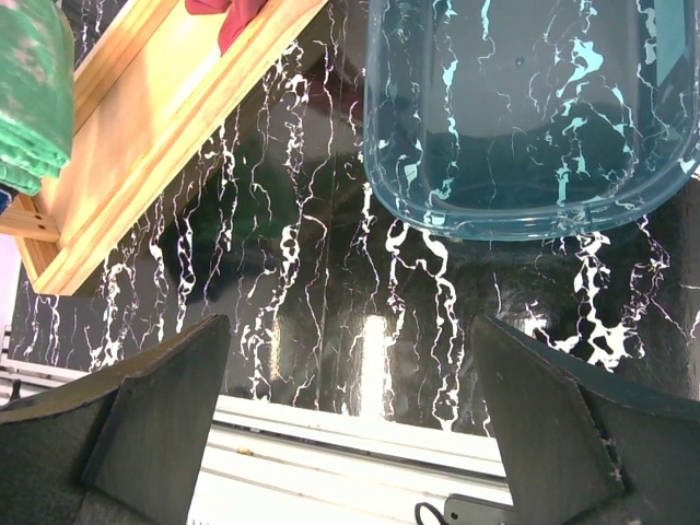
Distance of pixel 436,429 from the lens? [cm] 40.1 cm.
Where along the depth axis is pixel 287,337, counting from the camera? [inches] 19.0 in.
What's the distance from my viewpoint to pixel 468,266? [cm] 40.8 cm.
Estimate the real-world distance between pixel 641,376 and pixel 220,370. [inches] 13.5 in.
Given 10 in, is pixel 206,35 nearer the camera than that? No.
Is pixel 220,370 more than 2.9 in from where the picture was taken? Yes.
